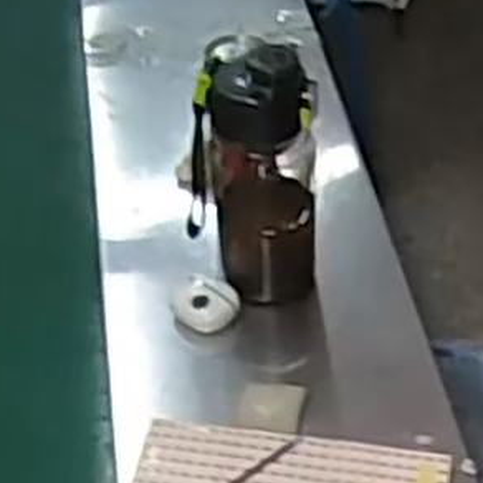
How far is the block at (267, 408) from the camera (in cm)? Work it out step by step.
Opposite edges: (236, 408), (304, 408)
True size ≈ 4.9 cm
Apparent size = 304 − 236 = 68 px
Focal length ≈ 1130 px
Distance = focal length × true size ÷ apparent size = 1130 × 4.9 ÷ 68 = 81.4 cm
